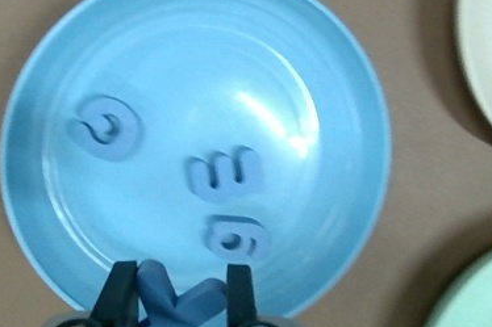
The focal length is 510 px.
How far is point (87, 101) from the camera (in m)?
0.261
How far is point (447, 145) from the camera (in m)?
0.307
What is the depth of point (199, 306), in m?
0.147
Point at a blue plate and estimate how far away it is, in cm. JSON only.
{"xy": [196, 126], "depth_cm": 27.4}
